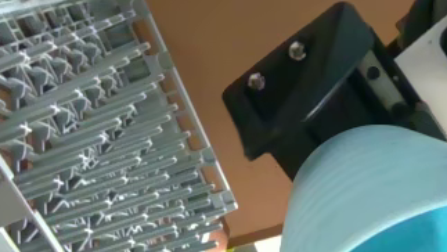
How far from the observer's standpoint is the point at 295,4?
36.87 inches

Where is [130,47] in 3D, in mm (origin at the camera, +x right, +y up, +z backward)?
(-142, 121, -733)

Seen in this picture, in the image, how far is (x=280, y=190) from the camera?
1.06 m

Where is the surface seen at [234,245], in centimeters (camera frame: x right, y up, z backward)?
(2.9, -29.8, -110.8)

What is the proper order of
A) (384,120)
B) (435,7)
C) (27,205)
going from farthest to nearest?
1. (27,205)
2. (435,7)
3. (384,120)

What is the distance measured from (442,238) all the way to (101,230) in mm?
466

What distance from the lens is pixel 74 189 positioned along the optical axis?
541 millimetres

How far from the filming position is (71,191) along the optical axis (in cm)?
54.1

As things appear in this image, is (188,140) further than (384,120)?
Yes

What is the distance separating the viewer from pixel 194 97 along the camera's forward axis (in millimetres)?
1019

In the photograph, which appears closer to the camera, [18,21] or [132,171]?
[18,21]

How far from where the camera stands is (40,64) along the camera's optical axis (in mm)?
582

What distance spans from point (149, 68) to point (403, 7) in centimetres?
53.4

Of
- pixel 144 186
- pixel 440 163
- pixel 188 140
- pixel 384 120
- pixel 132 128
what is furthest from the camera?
pixel 188 140

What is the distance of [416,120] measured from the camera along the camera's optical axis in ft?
0.59

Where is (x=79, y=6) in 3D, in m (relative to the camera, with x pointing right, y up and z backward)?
(-0.199, 0.167, -0.668)

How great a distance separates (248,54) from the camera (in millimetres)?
977

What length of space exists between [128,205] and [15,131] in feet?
0.57

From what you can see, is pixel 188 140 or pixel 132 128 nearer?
pixel 132 128

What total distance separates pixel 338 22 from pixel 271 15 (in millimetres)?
815

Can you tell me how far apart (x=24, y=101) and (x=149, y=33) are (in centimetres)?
28.4

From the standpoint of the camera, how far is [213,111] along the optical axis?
1021mm

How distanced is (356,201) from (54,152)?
0.48m
